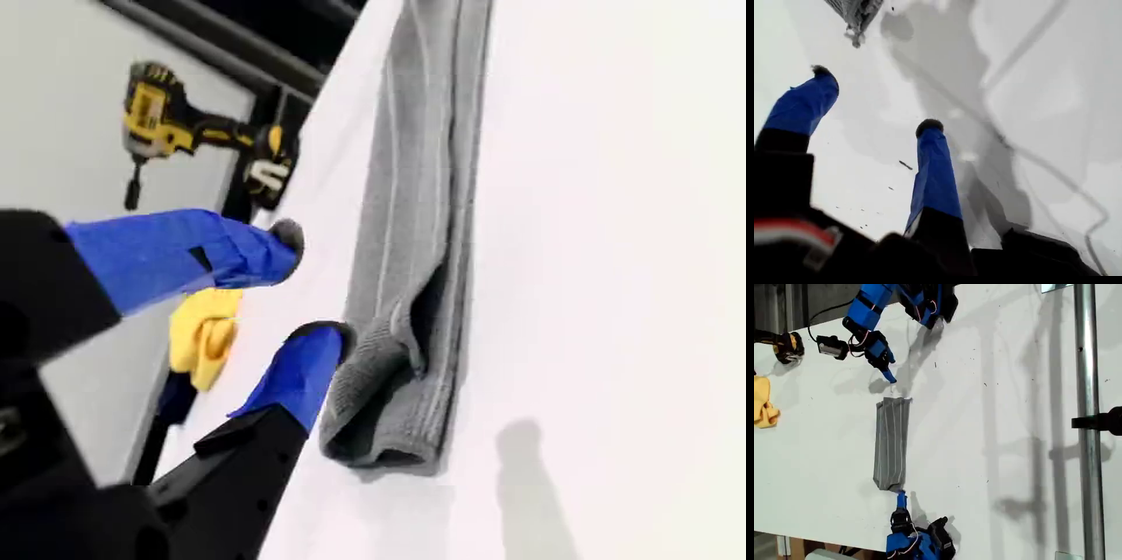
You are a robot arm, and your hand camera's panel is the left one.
farther of the towel at column 425, row 222 and the yellow cloth at column 205, row 337:
the yellow cloth
the yellow drill at column 165, row 110 vs point column 582, row 232 closest:
point column 582, row 232
depth of point column 368, row 298:
11 inches
depth to point column 73, row 110:
34 inches
dist the yellow drill at column 165, row 110 to point column 311, row 286:
8 inches
